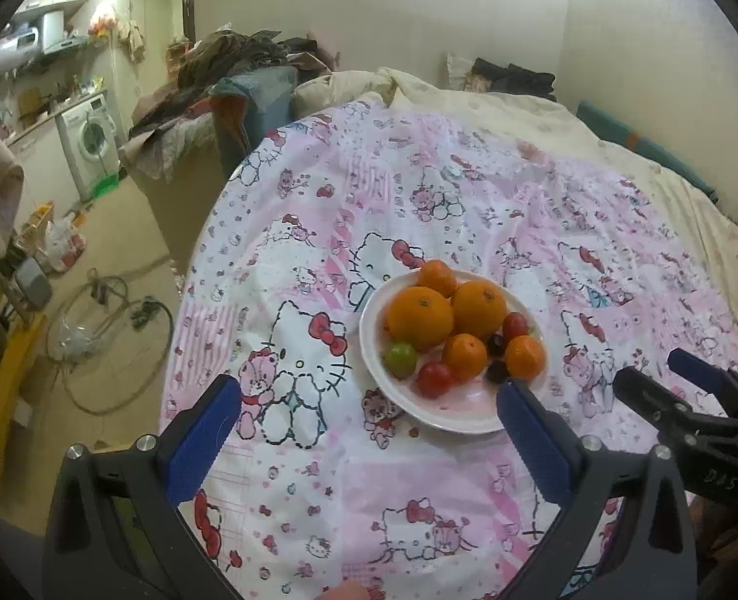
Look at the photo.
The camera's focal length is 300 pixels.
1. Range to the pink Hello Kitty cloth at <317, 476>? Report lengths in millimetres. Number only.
195
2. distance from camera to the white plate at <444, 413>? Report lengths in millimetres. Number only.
243
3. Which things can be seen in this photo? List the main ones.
There are a gripper, a plate of assorted fruit, a cartoon-cat patterned cloth, a pile of clothes, a cable on the floor and a washing machine.
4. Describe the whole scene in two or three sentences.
A gripper with blue pads reaches over a surface covered by a pink and white Hello Kitty cloth, where a round white plate holds orange, red, green and dark fruit. Behind it are a heap of clothes and fabrics and a cream-coloured cover. On the left, a cable lies on the floor and a white front-loading washing machine stands further back.
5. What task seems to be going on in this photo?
A gripper seems to be about to pick up or sort pieces of fruit.
